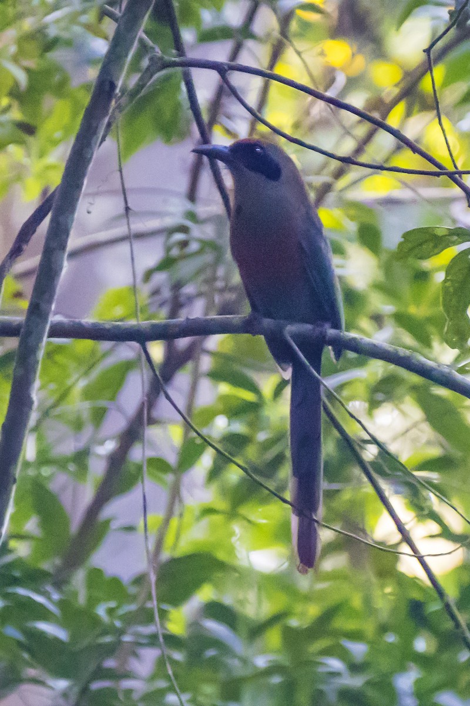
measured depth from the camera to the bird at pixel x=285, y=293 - 98.9 centimeters
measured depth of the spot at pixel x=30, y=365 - 66.1 centimeters
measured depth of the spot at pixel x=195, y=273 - 100.8 centimeters
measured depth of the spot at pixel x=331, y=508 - 92.2 centimeters
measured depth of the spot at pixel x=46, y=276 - 66.0 centimeters
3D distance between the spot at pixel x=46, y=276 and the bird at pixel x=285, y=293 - 36.7 centimeters
